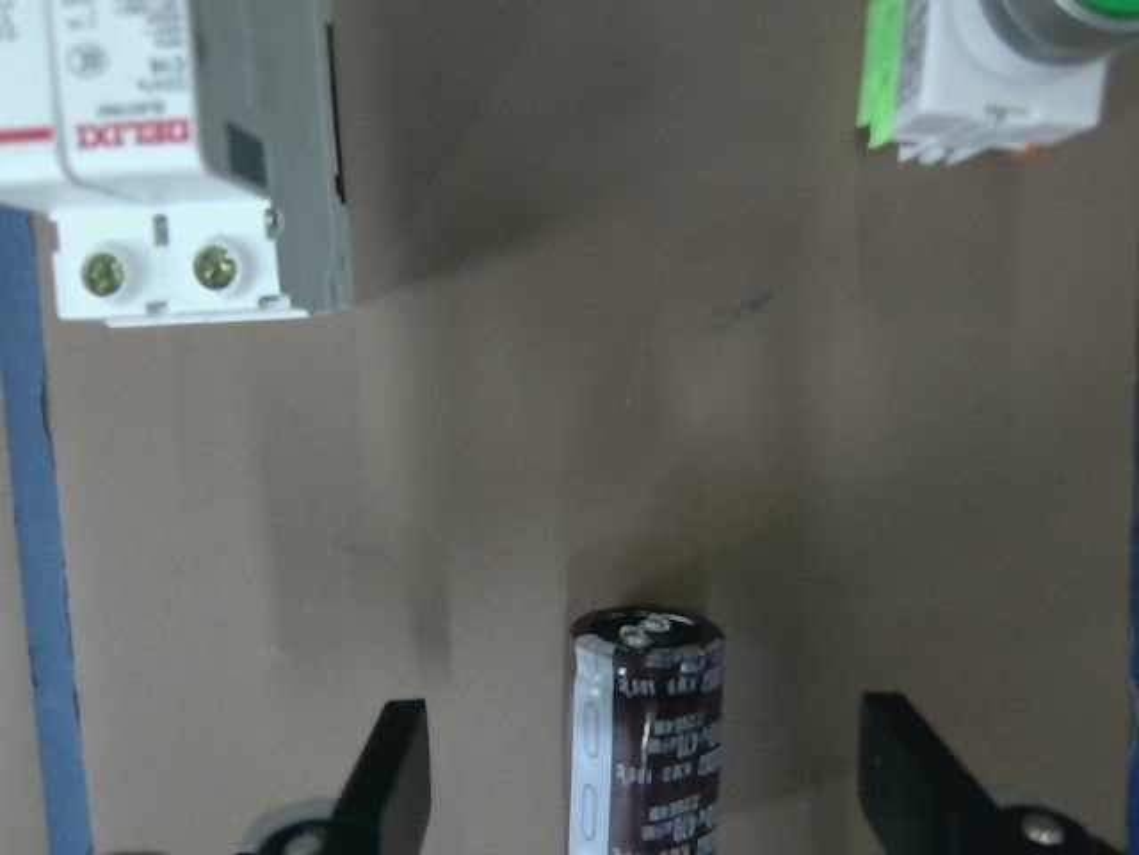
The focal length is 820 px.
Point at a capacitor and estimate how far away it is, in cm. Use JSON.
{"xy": [646, 663], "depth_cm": 14.8}
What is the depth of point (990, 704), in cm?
17.9
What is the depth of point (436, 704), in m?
0.179
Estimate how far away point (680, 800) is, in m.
0.152
